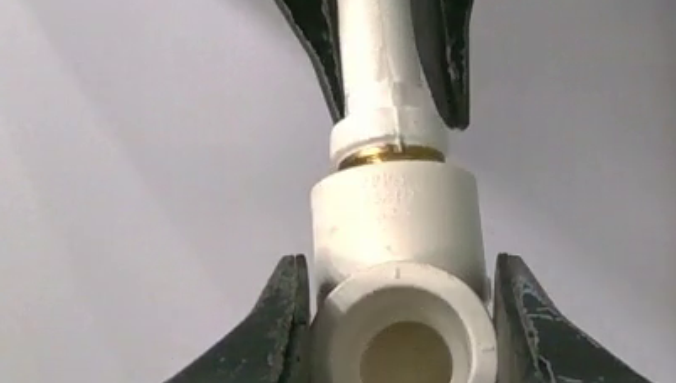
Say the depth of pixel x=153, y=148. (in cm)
80.5 centimeters
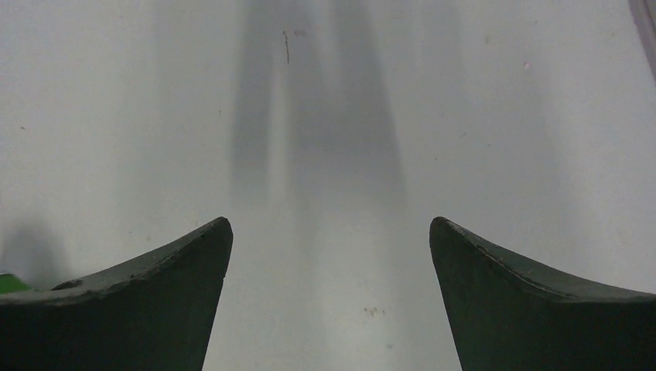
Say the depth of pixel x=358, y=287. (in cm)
20.0 centimeters
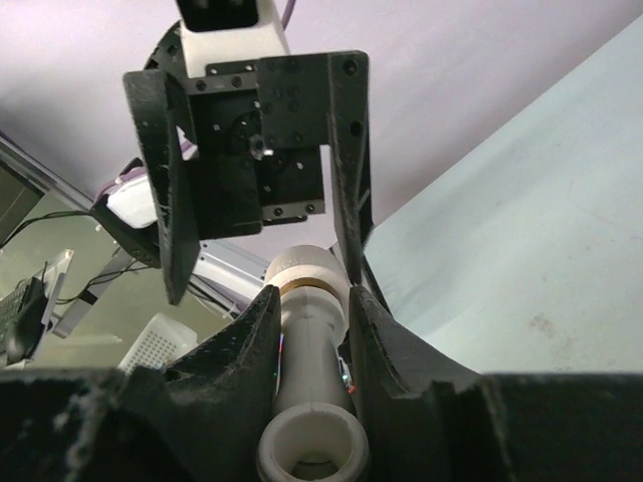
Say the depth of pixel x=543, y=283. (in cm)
54.4 centimeters
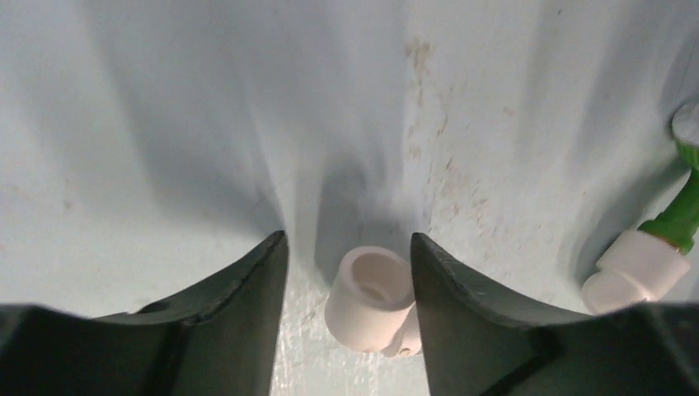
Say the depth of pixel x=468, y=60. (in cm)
14.8 centimeters
